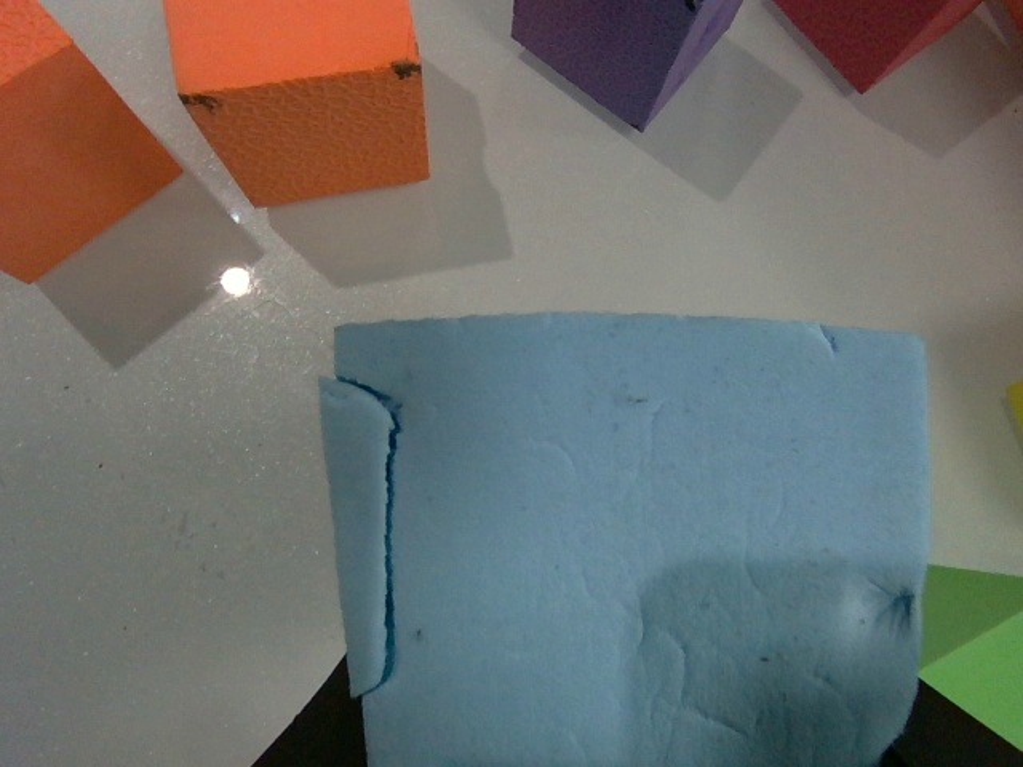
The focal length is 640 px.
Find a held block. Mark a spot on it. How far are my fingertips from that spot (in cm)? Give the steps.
Where the fingertips would meet: at (567, 527), depth ≈ 10.2 cm
Held block: at (640, 528), depth ≈ 6.0 cm
Forward = object depth − fingertip depth = 6.0 − 10.2 = -4.2 cm
Right of the fingertips ≈ 0.3 cm
Down from the fingertips ≈ -0.9 cm
Total distance = √(forward² + right² + down²) = √((-4.2)² + 0.3² + (-0.9)²) = 4.3 cm
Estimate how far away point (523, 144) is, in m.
0.224
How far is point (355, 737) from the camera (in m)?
0.064
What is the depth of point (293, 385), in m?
0.205
